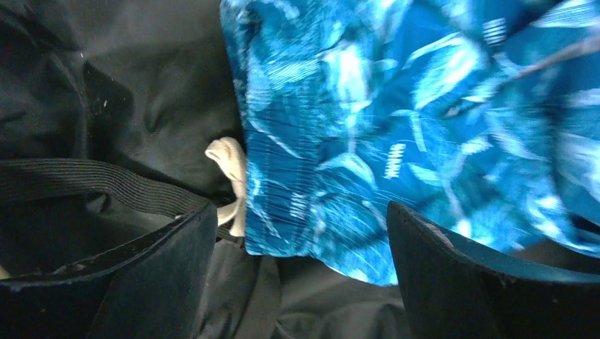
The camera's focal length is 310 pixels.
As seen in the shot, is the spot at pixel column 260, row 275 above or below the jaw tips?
Below.
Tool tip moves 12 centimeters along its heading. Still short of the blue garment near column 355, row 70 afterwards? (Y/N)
N.
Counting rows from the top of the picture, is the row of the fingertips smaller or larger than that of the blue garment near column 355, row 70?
Larger.
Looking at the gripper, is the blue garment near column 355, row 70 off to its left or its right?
right
